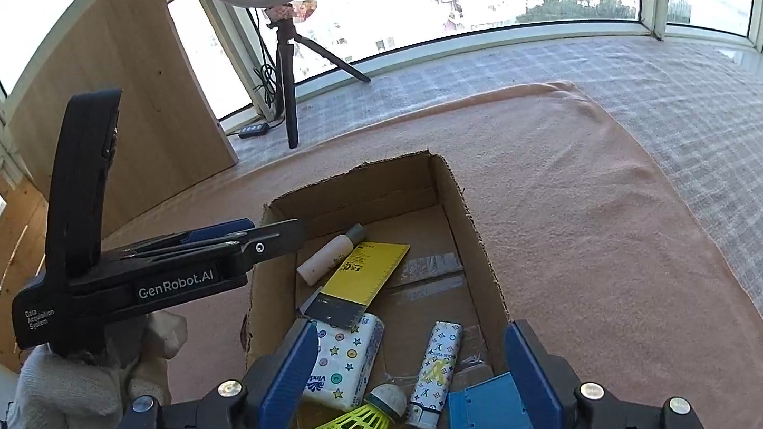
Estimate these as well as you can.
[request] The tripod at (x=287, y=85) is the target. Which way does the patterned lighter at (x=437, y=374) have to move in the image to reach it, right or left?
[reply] Left
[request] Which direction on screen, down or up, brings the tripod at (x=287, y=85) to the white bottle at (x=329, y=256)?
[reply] Down
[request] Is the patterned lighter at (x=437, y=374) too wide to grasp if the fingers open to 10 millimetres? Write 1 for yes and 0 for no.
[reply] 1
